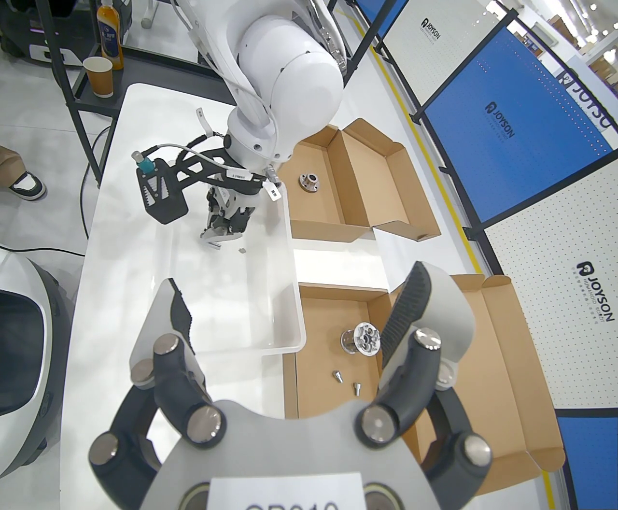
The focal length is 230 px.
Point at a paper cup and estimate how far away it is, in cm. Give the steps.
Pixel: (97, 68)
Edges: (88, 77), (112, 76)
Apparent size = sqrt((112 - 88)^2 + (77 - 76)^2) = 24 px
Actual size: about 5.4 cm
Depth = focal length * actual size / apparent size = 230 * 5.4 / 24 = 51.8 cm
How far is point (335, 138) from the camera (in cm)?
61.9
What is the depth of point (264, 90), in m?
0.20
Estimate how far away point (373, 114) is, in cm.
190.0
